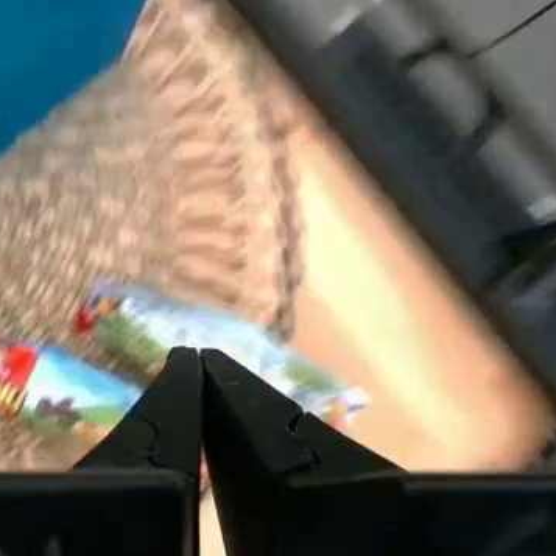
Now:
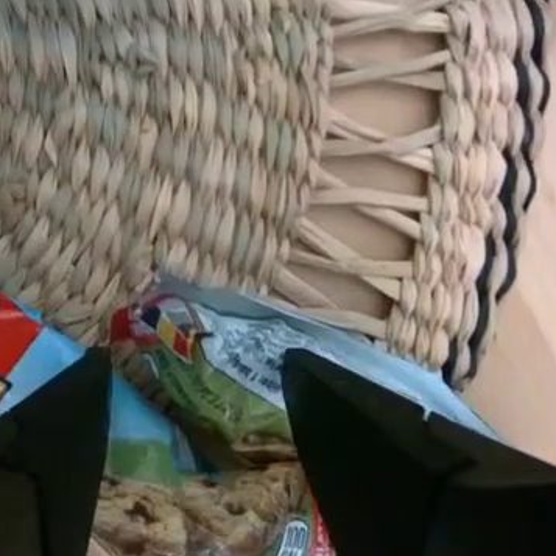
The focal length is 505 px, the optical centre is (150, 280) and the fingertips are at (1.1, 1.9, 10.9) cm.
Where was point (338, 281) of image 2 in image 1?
[204, 288]
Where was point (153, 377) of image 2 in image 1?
[101, 339]
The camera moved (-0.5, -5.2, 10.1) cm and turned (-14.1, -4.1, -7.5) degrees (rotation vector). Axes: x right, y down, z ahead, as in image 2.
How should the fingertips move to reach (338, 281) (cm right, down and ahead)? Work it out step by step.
In image 1: (204, 288)
Lens distortion: small
Without the rotation = (204, 288) rotated by (14.1, 4.1, 7.5) degrees = (250, 171)
Parallax in y = 171 − 281 = -110 px
Pixels from centre = 171 − 280 = -109 px
Depth = (focal length × move down − pixels from centre × move ahead) ÷ parallax = (505 × (-5.2) − (-109) × 10.1) ÷ (-110) = (-2626 − (-1100.9)) ÷ (-110) = -1525.1 ÷ (-110) = 13.9 cm
Right of the camera = (x − centre x) × depth ÷ focal length = (338 − 150) × 13.9 ÷ 505 = 5.2 cm
Down from the camera = (y − centre y) × depth ÷ focal length = (281 − 280) × 13.9 ÷ 505 = 0.0 cm
From the fingertips = (right, down, depth) − fingertips = (5.2, 0.0, 13.9) − (1.1, 1.9, 10.9) = (4.1, -1.9, 3.0) cm
Would the fingertips close on that exact spot? no
